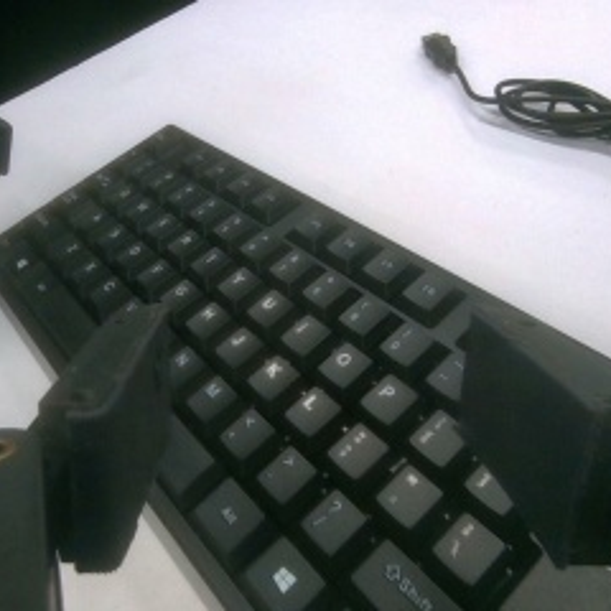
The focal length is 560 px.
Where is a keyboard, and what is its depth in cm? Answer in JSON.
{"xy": [329, 502], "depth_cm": 15.2}
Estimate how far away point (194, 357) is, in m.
0.196
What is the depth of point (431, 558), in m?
0.139
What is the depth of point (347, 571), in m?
0.142
